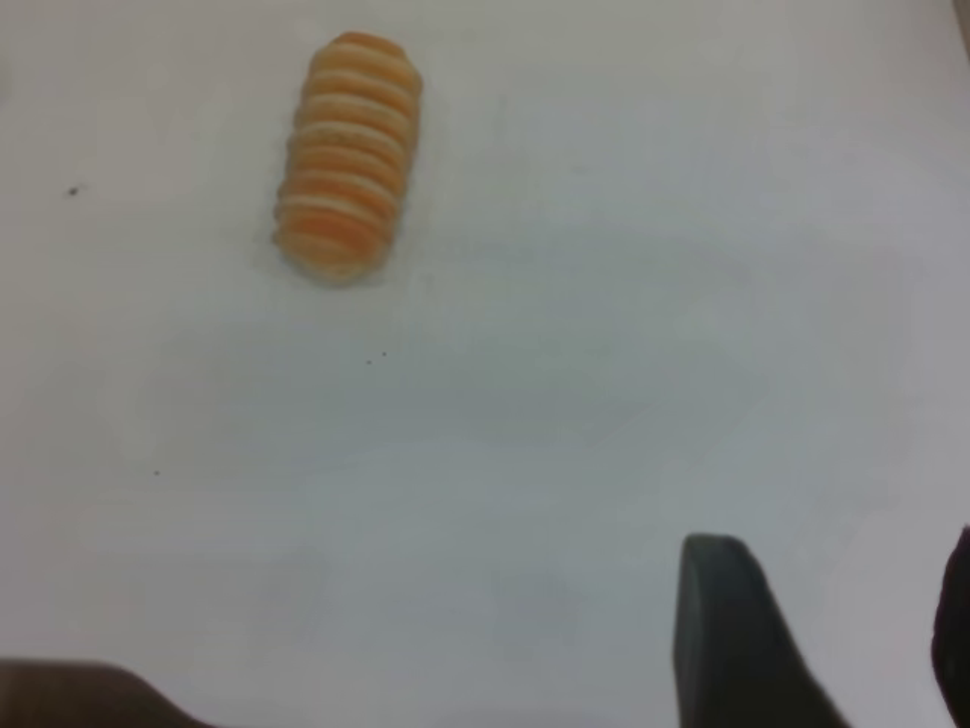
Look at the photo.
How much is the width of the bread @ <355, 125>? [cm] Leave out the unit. 6.1
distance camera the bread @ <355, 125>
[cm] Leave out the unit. 47.2
